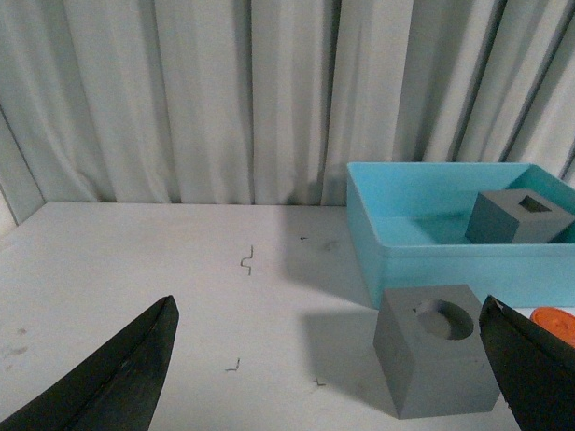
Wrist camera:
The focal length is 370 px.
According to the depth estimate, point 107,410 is 7 cm from the camera.
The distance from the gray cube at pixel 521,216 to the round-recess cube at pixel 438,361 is 30 cm.
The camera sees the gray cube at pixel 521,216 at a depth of 49 cm.
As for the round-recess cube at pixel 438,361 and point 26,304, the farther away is point 26,304.
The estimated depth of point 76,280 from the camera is 50 cm.
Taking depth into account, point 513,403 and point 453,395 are 28 cm apart.
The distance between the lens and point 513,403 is 9 cm.
